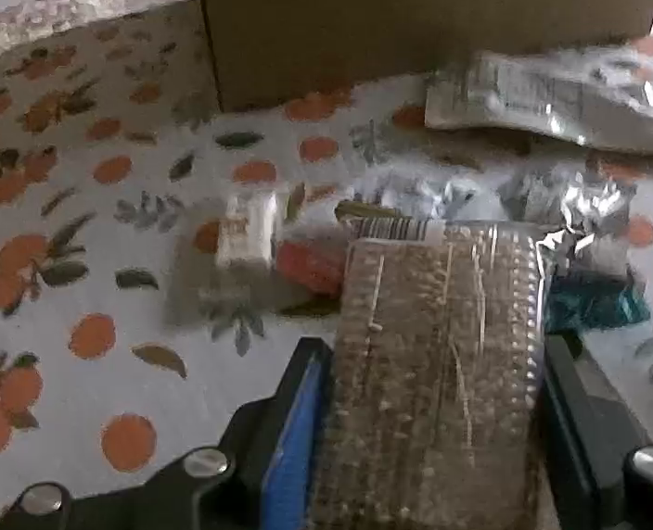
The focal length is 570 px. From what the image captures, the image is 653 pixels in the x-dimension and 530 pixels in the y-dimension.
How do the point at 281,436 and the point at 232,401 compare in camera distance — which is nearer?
the point at 281,436

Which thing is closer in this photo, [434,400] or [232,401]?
[434,400]

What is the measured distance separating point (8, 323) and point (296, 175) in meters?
0.146

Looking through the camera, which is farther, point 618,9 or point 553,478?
point 618,9

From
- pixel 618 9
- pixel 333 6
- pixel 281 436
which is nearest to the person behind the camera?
pixel 281 436

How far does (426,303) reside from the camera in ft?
0.380

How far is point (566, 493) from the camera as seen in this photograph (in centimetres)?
8.1

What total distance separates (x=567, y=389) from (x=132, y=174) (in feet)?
0.767

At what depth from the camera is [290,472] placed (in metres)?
0.090

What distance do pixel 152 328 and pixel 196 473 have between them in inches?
5.27

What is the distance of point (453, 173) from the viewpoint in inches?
9.99

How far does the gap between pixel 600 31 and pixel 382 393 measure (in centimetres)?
33.3

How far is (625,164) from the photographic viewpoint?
0.250 m

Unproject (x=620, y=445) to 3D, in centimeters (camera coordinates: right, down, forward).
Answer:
(4.5, 3.0, 7.9)

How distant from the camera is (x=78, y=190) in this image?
0.265 meters

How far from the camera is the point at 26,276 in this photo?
0.754ft

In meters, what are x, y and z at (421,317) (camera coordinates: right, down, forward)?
(0.019, 0.011, 0.114)

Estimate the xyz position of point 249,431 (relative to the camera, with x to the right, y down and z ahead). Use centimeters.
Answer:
(-1.4, 2.8, 9.5)

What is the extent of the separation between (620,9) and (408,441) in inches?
13.65

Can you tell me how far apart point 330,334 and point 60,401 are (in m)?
0.104

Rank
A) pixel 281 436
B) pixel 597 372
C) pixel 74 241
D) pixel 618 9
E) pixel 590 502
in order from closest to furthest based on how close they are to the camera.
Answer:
1. pixel 590 502
2. pixel 281 436
3. pixel 597 372
4. pixel 74 241
5. pixel 618 9

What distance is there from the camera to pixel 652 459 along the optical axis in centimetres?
7.2

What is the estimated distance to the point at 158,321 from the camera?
210mm
